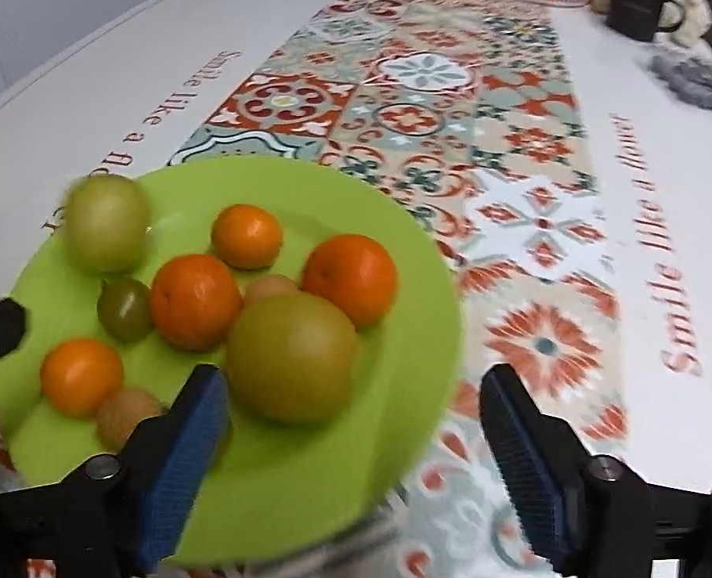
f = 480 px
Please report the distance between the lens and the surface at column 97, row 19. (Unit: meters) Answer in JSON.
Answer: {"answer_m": 1.02}
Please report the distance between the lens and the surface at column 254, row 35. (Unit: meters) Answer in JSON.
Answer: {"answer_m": 0.47}
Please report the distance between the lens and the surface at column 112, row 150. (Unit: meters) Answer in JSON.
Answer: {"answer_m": 0.32}
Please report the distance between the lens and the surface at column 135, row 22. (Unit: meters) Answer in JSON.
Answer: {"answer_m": 0.53}
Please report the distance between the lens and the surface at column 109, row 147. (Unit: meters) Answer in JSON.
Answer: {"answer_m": 0.33}
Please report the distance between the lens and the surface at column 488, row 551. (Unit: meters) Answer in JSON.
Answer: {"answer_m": 0.16}
